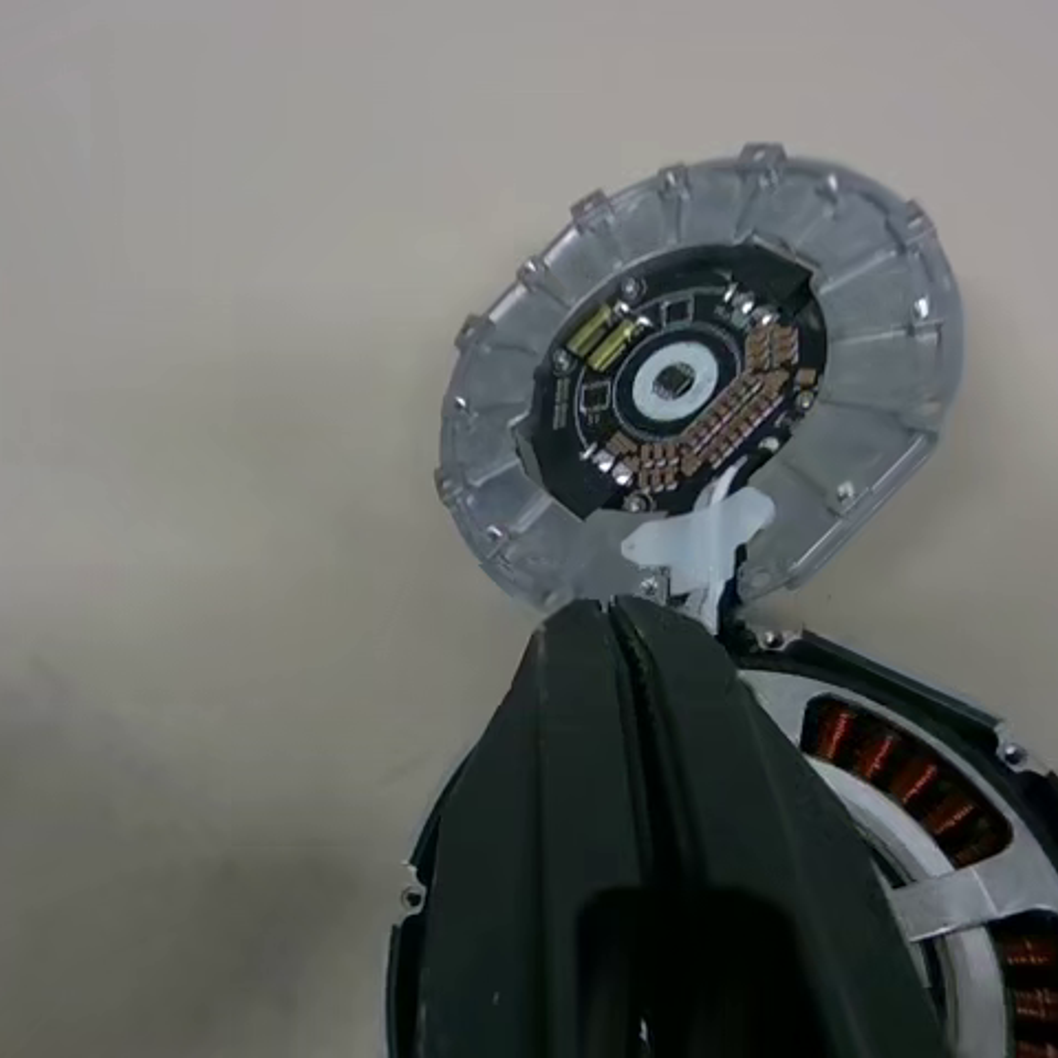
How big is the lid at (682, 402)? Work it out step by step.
Physical span ≈ 8.2 cm
Endpoints: (503, 587), (887, 191)
Apparent span = sqrt((887 - 503)^2 + (587 - 191)^2) = 552 px
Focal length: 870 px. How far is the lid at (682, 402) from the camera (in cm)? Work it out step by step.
Depth = focal length * physical span / apparent span = 870 * 8.2 / 552 = 12.9 cm
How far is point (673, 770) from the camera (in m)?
0.065
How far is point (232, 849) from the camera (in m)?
0.158
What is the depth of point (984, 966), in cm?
10.6
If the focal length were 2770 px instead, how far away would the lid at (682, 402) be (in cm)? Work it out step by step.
Depth = focal length * physical span / apparent span = 2770 * 8.2 / 552 = 41.1 cm
